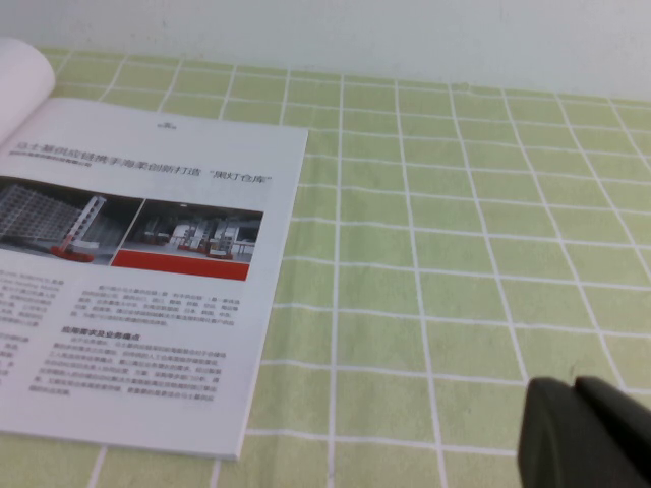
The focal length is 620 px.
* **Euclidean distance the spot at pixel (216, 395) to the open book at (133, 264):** 104 millimetres
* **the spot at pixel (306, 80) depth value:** 550 millimetres
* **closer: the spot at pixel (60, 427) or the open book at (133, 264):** The spot at pixel (60, 427)
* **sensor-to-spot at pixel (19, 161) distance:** 418 millimetres
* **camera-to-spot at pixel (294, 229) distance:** 392 millimetres
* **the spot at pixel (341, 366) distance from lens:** 313 millimetres
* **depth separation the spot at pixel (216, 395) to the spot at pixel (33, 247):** 64 millimetres
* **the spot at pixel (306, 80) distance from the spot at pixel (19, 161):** 248 millimetres
